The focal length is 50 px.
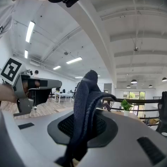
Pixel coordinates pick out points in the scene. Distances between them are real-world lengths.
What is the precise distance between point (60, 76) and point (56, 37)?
440.6cm

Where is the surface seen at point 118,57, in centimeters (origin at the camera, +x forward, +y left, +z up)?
(303.5, -242.7, 177.9)

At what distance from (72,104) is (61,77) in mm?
3453

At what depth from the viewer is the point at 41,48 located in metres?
2.604

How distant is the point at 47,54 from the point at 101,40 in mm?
4003

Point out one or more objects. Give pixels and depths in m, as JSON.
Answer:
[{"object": "cloth", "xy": [85, 109], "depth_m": 0.078}]

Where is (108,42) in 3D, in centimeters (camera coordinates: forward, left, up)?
(211.7, -127.1, 206.6)

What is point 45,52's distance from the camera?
9.783 feet

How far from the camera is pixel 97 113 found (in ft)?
0.259

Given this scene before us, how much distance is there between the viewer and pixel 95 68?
5.211 meters

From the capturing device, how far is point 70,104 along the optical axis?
3969 millimetres

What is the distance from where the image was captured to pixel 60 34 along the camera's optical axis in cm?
181.8

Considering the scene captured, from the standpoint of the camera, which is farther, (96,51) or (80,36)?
(96,51)

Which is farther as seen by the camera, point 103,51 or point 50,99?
point 50,99

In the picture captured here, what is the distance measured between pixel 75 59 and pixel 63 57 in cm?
176.6

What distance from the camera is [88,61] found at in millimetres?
4280

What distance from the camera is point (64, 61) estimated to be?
14.491ft

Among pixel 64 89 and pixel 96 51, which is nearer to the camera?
pixel 96 51
